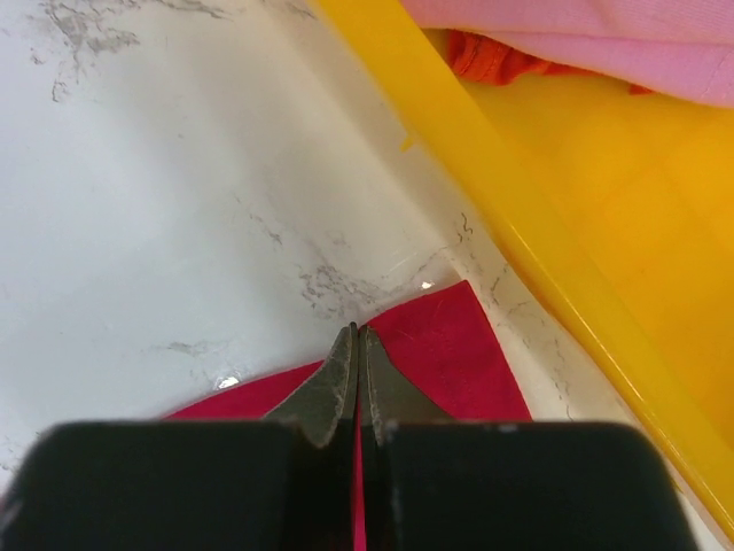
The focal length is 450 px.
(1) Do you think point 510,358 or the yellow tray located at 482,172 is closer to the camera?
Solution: the yellow tray located at 482,172
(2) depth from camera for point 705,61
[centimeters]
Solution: approx. 12.6 centimeters
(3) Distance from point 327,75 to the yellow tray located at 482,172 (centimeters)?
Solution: approx. 8.1 centimeters
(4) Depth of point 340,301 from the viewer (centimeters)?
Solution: approx. 15.2 centimeters
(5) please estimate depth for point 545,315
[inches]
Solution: approx. 6.1 inches
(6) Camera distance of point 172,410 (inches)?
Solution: approx. 6.1 inches
